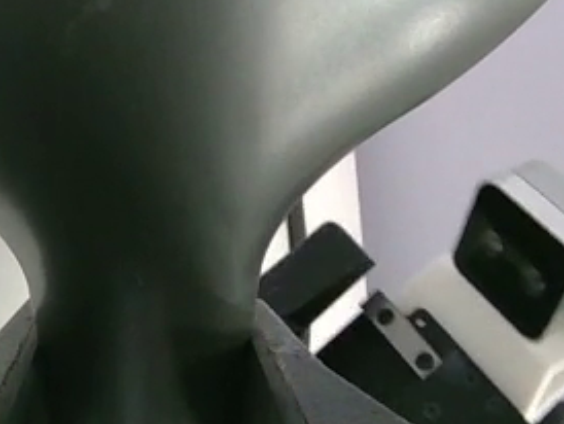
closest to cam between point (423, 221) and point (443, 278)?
Point (443, 278).
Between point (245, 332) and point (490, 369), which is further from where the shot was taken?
Point (490, 369).
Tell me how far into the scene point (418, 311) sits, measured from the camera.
29.1 centimetres.
